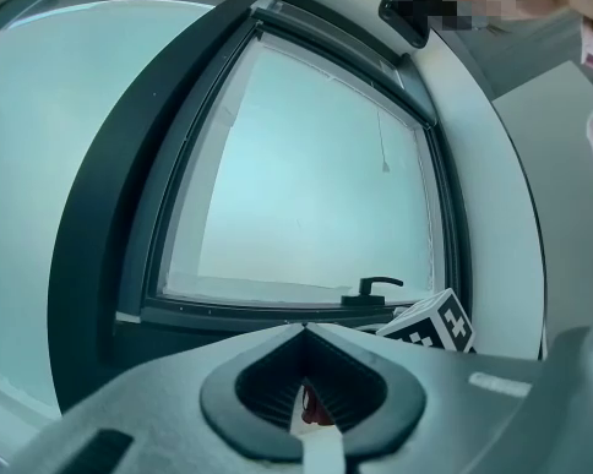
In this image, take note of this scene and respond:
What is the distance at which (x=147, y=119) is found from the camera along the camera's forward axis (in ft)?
0.603

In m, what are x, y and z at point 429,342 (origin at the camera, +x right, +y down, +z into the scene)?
(0.121, 0.097, 0.134)

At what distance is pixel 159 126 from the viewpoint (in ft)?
0.669

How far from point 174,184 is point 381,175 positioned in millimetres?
533

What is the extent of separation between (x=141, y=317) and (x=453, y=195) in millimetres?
904

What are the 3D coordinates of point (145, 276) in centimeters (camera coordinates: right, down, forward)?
(-19.2, 5.0, 19.6)

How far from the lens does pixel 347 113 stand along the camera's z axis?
1.694 feet

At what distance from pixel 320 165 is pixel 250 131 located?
0.179 metres

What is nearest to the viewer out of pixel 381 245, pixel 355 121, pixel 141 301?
pixel 141 301

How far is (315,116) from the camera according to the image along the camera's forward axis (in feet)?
1.488

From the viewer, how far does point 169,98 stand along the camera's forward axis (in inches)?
7.97

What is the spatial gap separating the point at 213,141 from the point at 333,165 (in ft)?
0.935

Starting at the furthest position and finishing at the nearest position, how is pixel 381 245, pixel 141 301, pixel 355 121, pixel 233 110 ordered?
pixel 355 121
pixel 381 245
pixel 233 110
pixel 141 301

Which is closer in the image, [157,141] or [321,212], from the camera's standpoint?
[157,141]

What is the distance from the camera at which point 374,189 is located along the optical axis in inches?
19.46

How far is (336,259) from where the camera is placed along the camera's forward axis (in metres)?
0.399

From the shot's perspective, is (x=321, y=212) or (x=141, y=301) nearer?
(x=141, y=301)

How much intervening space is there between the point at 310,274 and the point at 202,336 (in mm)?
223

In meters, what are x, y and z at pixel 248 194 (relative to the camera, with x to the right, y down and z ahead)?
(-0.093, -0.082, 0.345)

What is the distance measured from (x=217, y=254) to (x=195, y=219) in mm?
71

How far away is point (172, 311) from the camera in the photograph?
0.673ft

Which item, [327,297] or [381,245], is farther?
[381,245]

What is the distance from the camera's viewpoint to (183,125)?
230 millimetres
